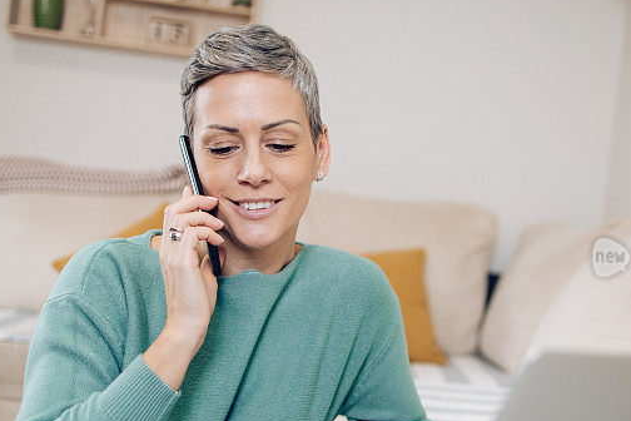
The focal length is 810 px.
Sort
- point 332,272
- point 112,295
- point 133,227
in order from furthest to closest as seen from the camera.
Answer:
point 133,227 → point 332,272 → point 112,295

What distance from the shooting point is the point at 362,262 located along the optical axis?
1.17 metres

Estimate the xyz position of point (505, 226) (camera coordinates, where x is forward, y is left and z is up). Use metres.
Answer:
(2.91, -0.69, -0.06)

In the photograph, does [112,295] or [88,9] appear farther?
[88,9]

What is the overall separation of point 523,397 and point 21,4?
2.85 m

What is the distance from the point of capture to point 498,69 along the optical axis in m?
2.92

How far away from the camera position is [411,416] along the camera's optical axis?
3.56ft

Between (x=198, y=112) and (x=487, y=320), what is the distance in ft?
5.41

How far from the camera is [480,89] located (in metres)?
2.92

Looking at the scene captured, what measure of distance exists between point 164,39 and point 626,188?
168 centimetres

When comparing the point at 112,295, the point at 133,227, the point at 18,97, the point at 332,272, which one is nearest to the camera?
the point at 112,295

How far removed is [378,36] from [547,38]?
2.02 feet

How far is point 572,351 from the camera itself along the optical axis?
16.1 inches

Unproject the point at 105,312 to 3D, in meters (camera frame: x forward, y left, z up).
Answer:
(0.91, 0.23, -0.11)

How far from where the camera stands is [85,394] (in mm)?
847

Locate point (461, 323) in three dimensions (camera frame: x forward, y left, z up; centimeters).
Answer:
(249, -46, -35)

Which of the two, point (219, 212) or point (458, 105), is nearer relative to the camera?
point (219, 212)

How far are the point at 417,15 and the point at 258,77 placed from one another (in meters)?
2.04

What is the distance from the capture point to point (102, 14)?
2856 millimetres

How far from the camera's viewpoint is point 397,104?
2.93 meters

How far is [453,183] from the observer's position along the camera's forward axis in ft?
9.57

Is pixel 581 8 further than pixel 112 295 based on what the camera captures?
Yes

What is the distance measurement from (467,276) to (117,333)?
5.78ft
